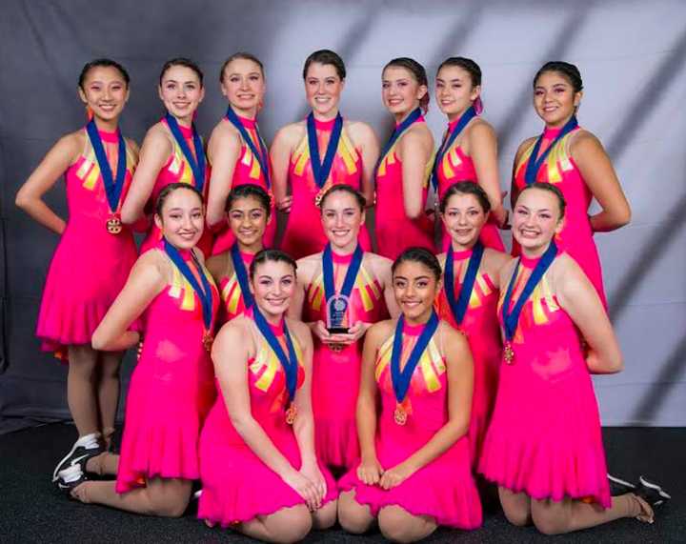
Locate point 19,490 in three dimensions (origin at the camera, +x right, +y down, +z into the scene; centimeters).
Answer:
(-138, 93, 400)

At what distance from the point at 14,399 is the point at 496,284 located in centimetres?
300

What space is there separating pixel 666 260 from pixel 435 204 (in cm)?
151

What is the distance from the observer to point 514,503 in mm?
3562

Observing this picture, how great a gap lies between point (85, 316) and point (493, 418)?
1.78m

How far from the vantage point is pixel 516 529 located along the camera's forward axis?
140 inches

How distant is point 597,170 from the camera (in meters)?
3.79

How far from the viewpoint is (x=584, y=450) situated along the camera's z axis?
338cm

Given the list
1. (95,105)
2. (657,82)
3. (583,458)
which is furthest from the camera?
(657,82)

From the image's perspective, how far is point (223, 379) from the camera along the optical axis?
134 inches

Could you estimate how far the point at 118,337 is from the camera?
142 inches

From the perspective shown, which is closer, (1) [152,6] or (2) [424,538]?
(2) [424,538]

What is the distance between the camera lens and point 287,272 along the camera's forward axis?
11.4 ft

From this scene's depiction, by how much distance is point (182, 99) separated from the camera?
4074 mm

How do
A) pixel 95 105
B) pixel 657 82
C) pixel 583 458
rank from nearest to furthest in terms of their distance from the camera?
pixel 583 458 → pixel 95 105 → pixel 657 82

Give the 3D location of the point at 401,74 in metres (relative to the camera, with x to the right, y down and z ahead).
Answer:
(0.26, -0.86, 4.09)

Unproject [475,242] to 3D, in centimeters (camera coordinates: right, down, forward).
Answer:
(53, -12, 376)

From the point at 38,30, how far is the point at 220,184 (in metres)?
1.84

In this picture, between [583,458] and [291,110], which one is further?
[291,110]

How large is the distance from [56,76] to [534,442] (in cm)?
332

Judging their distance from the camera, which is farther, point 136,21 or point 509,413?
point 136,21

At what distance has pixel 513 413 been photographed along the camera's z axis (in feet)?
11.4

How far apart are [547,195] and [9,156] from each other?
314 cm
